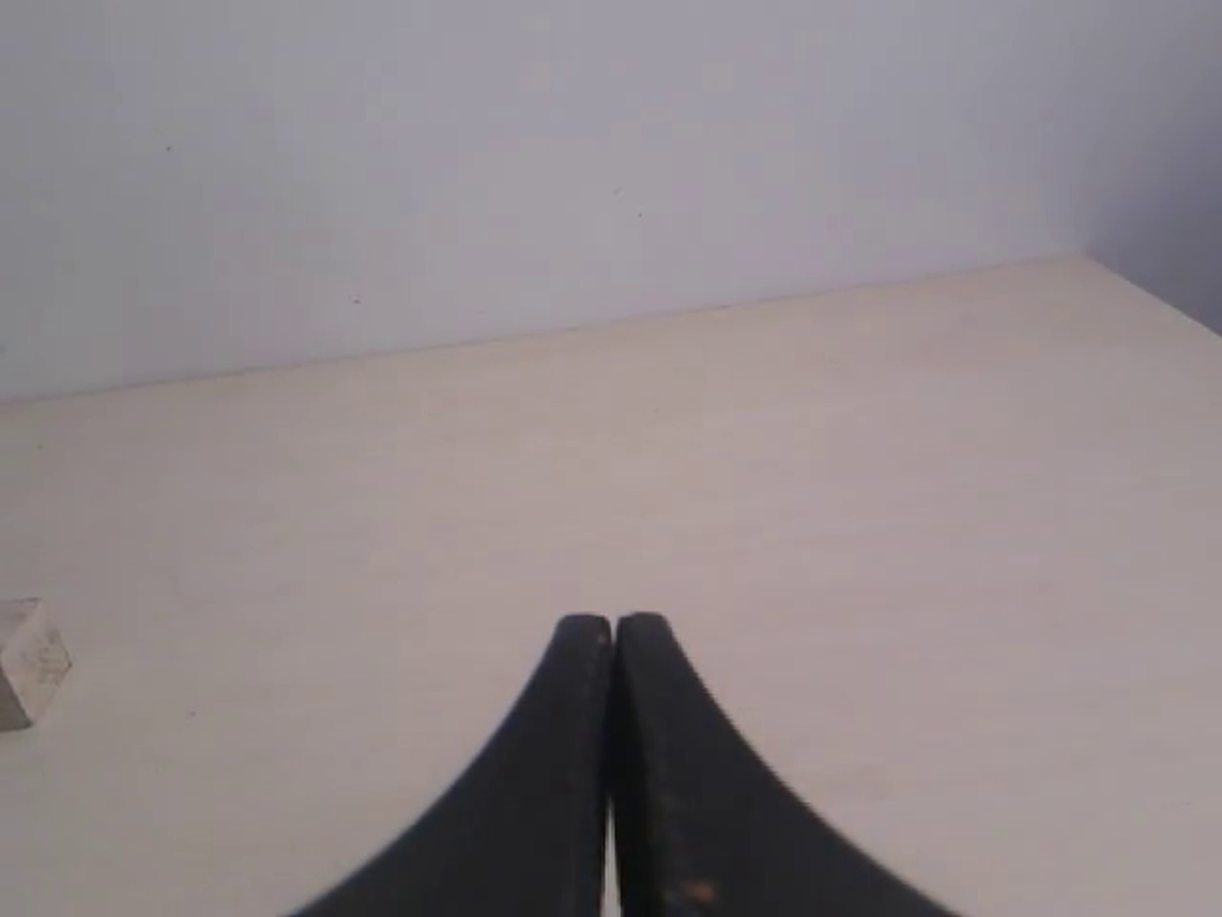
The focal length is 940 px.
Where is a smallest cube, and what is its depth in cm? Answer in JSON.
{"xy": [29, 661], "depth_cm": 38.2}
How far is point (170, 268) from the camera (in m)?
0.633
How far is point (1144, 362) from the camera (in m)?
0.558
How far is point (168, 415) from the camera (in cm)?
60.4
